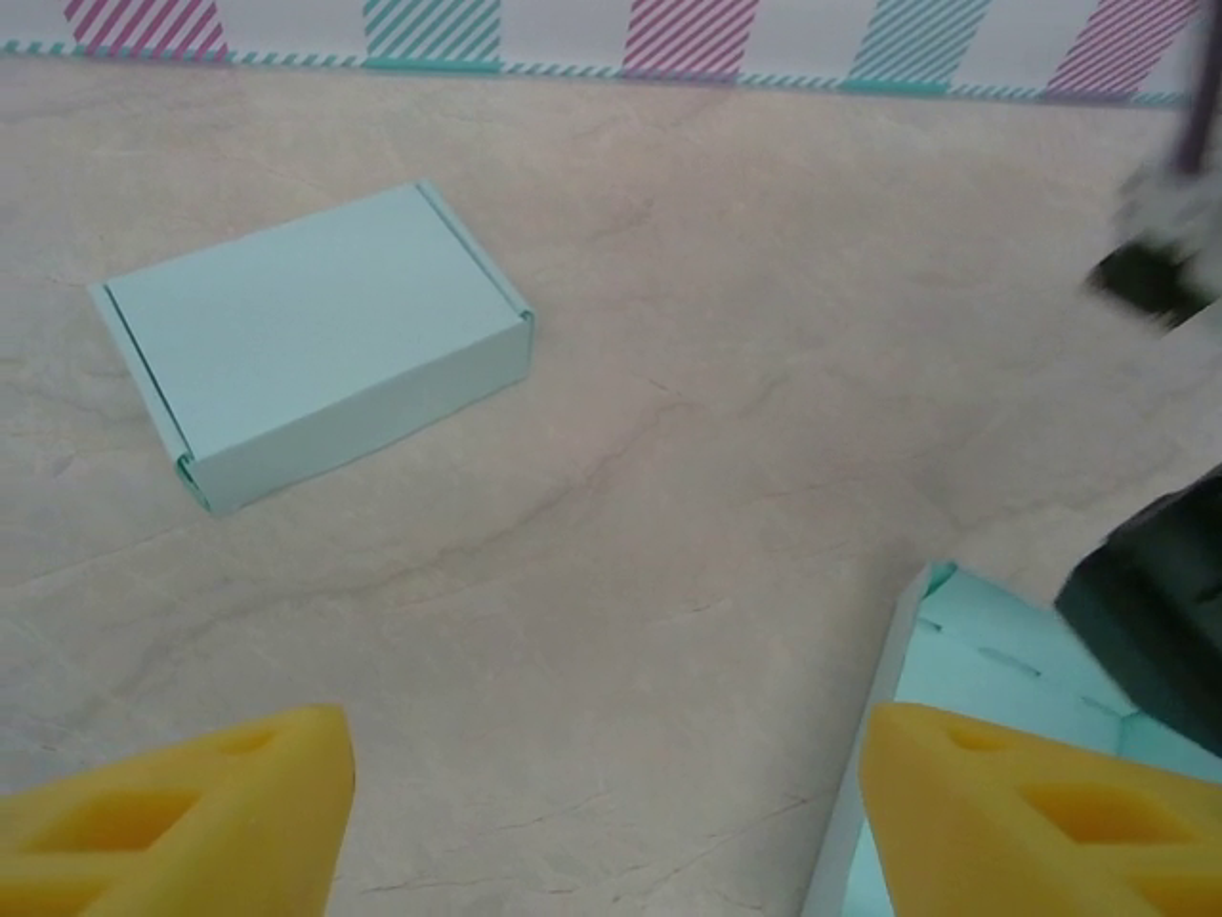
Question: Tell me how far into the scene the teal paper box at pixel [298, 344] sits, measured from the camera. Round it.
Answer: 0.30 m

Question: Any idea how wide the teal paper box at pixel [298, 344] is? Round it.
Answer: 0.15 m

